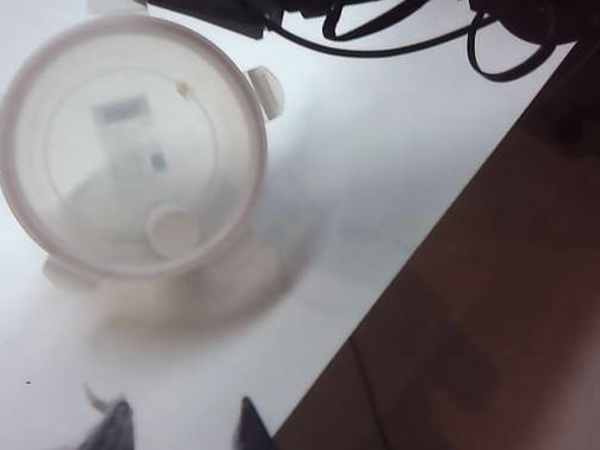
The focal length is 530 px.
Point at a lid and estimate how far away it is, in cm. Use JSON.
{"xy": [130, 143], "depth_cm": 35.0}
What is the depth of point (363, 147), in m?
0.462
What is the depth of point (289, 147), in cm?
45.5
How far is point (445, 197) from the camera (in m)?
0.444
